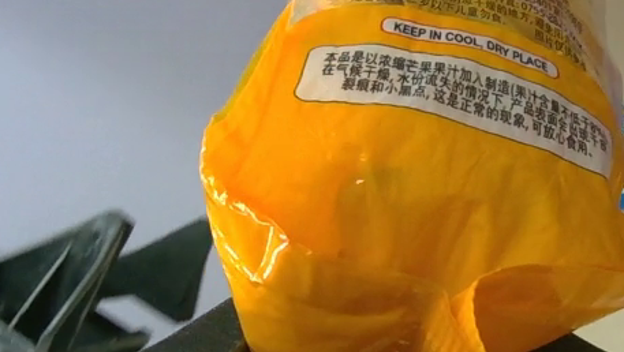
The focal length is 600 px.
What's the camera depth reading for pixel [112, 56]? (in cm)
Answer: about 75.4 centimetres
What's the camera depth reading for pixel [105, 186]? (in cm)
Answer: about 74.6 centimetres
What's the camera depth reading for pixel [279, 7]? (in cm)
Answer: about 80.3 centimetres
